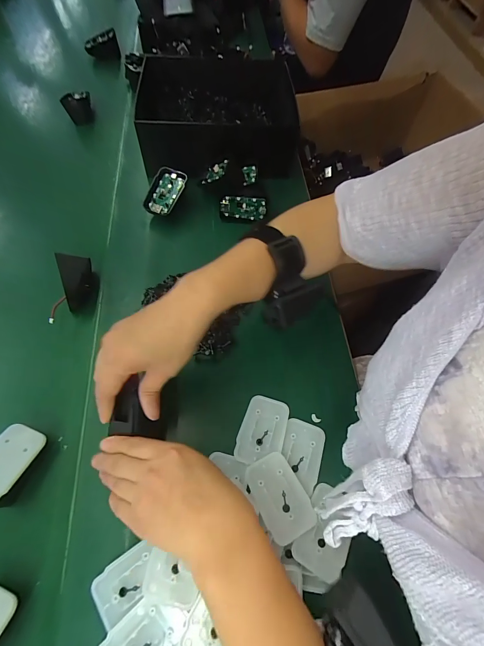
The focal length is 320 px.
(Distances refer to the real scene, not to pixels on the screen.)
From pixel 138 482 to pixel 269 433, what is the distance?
137 mm

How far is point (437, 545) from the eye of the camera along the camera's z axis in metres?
0.151

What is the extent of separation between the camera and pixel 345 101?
0.802m

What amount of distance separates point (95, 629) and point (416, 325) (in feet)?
1.104

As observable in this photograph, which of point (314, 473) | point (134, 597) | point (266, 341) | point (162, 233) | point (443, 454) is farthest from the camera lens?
point (162, 233)

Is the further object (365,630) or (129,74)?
(129,74)

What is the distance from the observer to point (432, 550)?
15.0cm

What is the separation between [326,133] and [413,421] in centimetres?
88.7

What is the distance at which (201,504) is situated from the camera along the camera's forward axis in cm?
22.6

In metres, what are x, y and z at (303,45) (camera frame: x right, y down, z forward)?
(0.131, -0.584, 0.665)

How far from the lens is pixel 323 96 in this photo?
77.5 centimetres

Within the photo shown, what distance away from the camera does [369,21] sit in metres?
0.653

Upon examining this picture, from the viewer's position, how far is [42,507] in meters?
0.297

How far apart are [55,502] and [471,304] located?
1.238 feet

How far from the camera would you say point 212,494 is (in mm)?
232

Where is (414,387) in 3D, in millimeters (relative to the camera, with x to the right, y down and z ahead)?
(102, 38, 186)

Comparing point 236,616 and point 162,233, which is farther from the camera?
point 162,233

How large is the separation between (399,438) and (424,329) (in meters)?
0.070

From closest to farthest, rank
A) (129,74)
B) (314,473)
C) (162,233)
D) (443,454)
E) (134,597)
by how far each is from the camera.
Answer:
(443,454)
(134,597)
(314,473)
(162,233)
(129,74)

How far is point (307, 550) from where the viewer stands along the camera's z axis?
0.276 metres

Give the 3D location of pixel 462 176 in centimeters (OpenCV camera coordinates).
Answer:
(14.9, -9.9, 21.3)

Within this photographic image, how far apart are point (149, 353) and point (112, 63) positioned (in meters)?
0.687
